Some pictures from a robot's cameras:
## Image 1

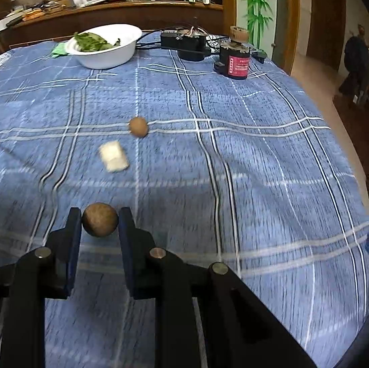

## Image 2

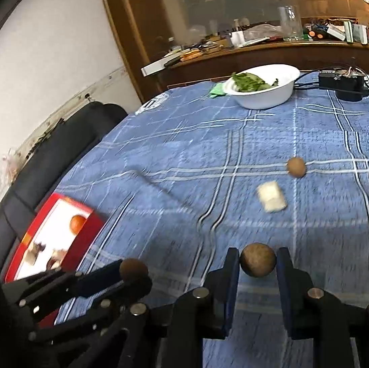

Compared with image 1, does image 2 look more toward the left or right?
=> left
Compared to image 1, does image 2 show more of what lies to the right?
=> no
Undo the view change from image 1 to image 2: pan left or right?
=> right
